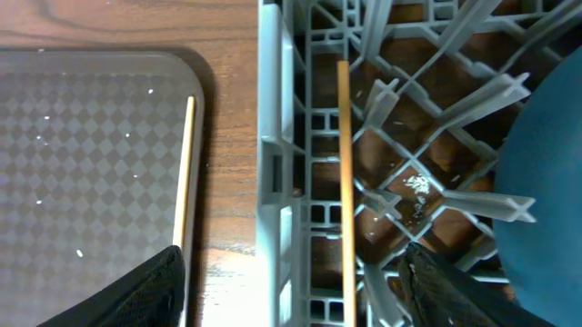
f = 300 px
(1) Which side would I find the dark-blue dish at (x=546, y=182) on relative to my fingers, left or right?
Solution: right
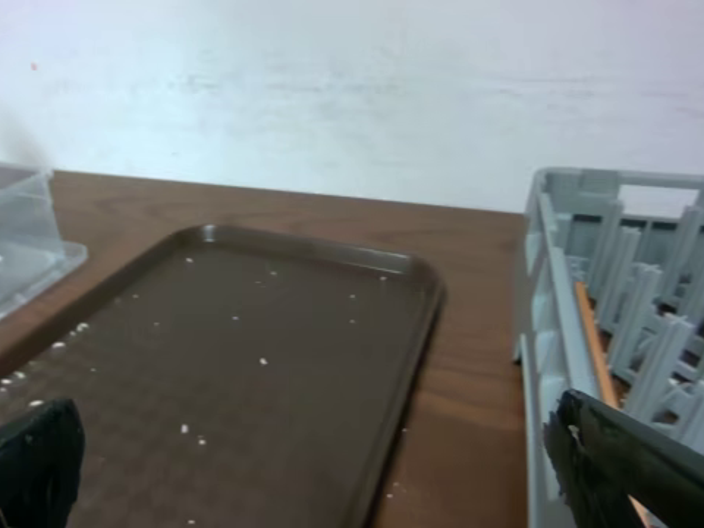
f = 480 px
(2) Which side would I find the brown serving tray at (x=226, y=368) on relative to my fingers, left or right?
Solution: left
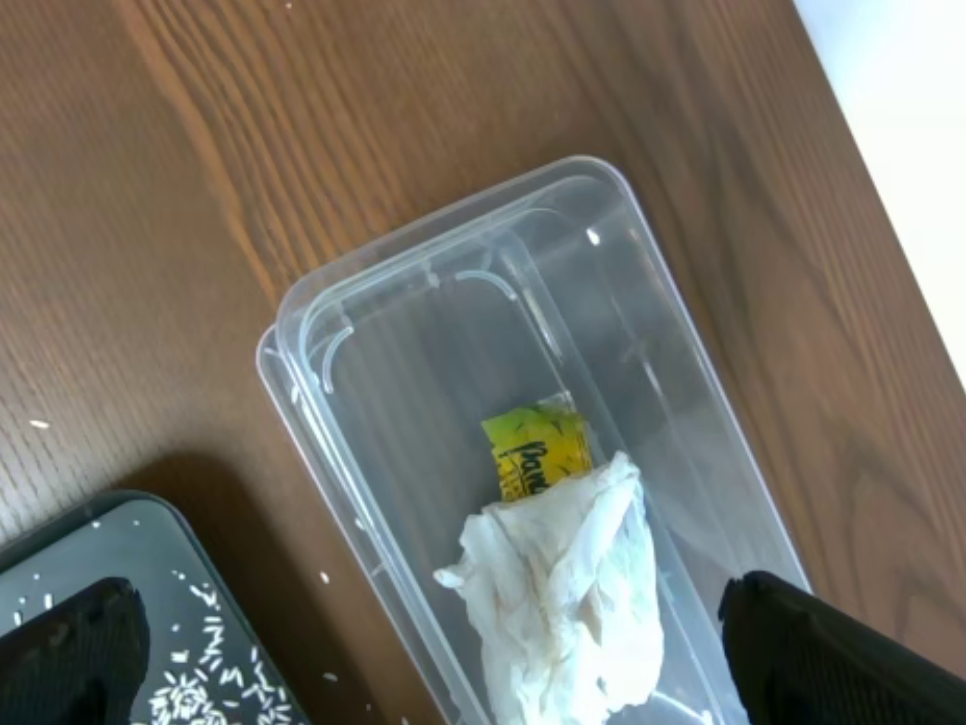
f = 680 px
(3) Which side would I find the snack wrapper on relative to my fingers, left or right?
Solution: right
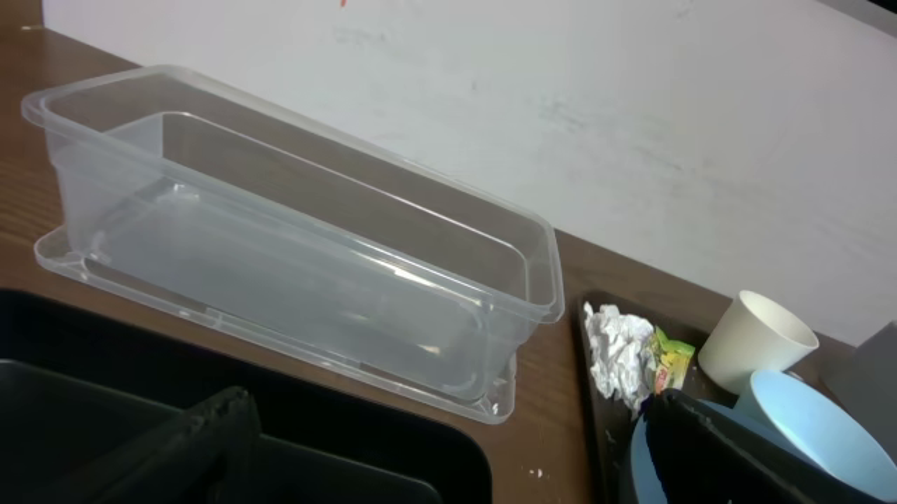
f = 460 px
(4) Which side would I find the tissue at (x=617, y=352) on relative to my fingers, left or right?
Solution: right
